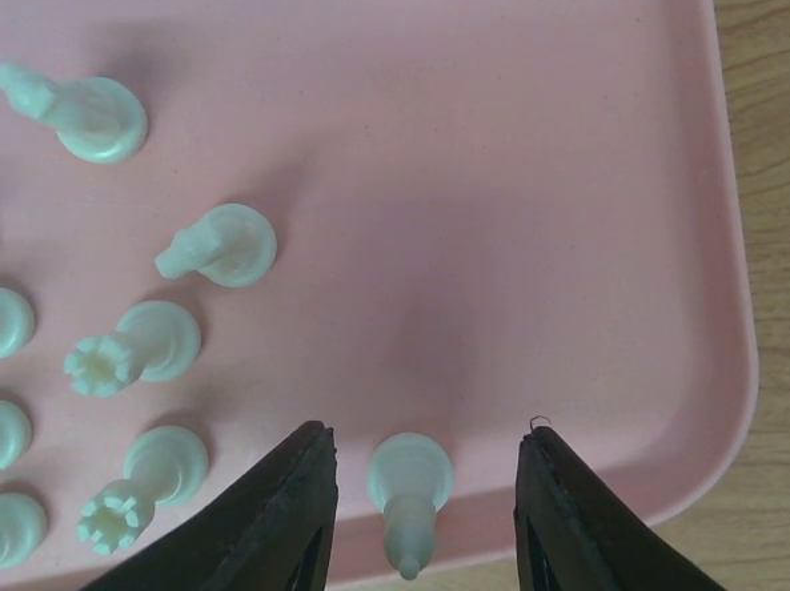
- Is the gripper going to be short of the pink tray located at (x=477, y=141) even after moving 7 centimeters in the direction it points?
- no
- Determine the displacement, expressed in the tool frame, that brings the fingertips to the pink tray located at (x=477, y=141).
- 1.0 centimeters to the right, 4.7 centimeters up, 4.9 centimeters forward
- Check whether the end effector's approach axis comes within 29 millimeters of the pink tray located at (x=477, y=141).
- no
